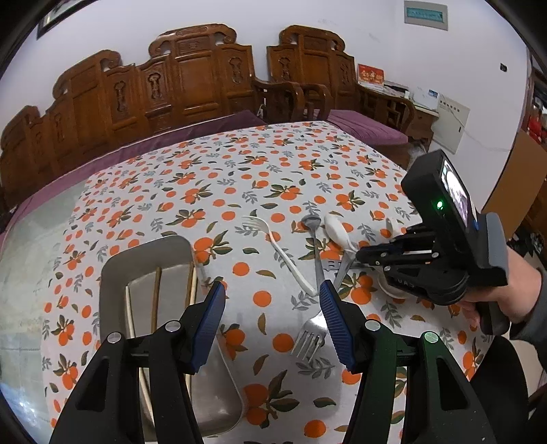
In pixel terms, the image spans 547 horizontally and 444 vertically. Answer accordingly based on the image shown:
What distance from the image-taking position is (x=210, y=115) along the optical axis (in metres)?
1.058

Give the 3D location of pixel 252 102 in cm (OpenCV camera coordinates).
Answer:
(-12.6, -79.5, 110.9)

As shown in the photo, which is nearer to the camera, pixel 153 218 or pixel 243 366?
pixel 243 366

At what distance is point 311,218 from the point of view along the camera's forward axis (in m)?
0.320

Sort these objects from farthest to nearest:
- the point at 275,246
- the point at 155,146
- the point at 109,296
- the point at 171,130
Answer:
the point at 171,130, the point at 155,146, the point at 275,246, the point at 109,296

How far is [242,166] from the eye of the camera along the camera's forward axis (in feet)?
1.449

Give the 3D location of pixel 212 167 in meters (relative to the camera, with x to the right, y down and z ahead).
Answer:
(-0.135, -0.146, 0.441)

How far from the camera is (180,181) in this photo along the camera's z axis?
1.317ft

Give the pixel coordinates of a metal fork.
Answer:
[309, 336]

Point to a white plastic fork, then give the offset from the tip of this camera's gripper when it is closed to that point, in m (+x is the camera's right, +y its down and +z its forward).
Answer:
(280, 252), offset (0.010, -0.008, 0.145)

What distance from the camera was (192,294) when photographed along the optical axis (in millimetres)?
228

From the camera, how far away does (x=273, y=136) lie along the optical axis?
57.1cm

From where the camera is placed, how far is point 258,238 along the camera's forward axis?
11.66 inches

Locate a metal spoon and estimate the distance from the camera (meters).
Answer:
[313, 235], 0.301 meters

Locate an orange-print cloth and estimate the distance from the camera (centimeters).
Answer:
(239, 178), 40.4 centimeters

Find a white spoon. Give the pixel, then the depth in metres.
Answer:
(337, 230), 0.297 metres

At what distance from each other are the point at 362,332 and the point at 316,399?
0.146 metres

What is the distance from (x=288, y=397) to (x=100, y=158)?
1334mm

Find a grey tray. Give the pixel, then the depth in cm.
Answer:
[113, 273], 20.2 cm

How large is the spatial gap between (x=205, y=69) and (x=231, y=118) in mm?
369

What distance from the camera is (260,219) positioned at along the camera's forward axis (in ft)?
1.057

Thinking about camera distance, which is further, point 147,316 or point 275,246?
point 275,246

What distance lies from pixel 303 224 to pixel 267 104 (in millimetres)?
912
